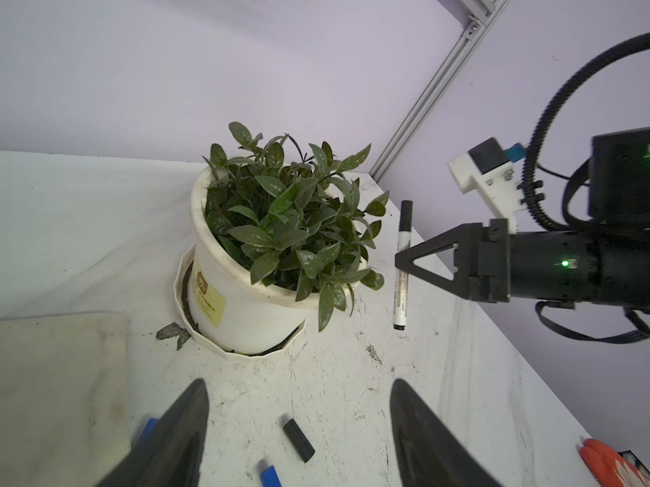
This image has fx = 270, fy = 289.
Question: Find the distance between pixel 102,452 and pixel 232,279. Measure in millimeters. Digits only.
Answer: 148

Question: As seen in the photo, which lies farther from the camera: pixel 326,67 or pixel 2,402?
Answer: pixel 326,67

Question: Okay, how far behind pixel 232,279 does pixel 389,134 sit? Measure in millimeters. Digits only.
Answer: 549

